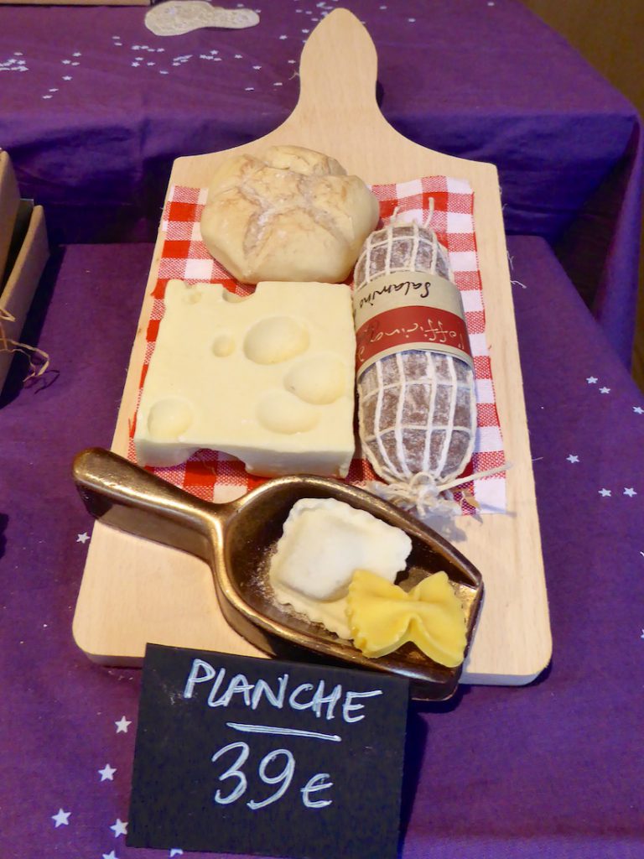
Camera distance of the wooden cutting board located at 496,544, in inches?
14.8 in

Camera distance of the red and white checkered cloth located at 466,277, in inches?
17.3 in

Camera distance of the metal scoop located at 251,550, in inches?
14.0 in

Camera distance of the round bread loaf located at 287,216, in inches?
16.3 in

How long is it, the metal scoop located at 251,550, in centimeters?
15.7 cm

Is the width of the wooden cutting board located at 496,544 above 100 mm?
Yes

